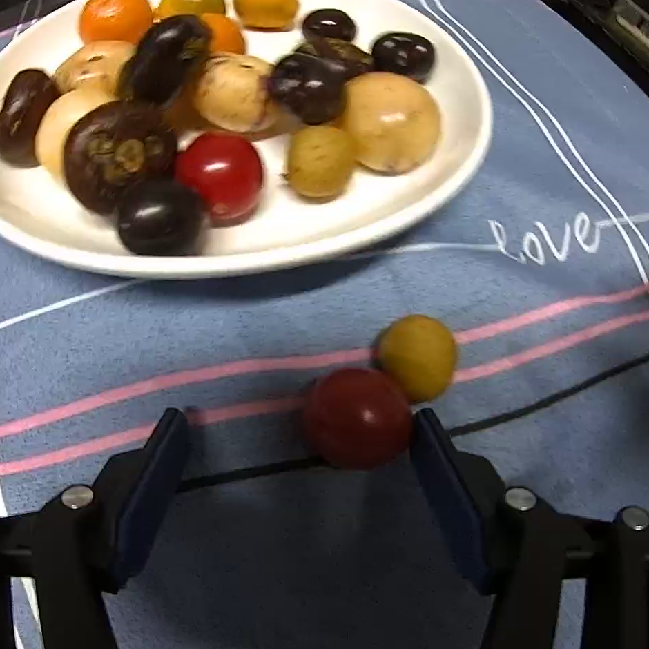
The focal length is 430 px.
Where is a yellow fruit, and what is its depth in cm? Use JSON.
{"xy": [417, 351], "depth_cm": 12.5}
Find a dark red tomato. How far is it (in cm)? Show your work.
Position in the image: (355, 410)
Opposite edges: (302, 418), (411, 418)
Size in the image = 411 − 302 = 109 px
True size ≈ 3.0 cm
Distance = focal length × true size / size in the image = 430 × 3.0 / 109 = 11.8 cm
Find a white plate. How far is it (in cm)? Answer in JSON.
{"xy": [33, 210], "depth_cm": 13.3}
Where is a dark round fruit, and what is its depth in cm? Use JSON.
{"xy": [33, 89], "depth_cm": 13.3}
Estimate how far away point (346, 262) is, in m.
0.157
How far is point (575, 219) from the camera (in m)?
0.177
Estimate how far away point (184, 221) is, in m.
0.116
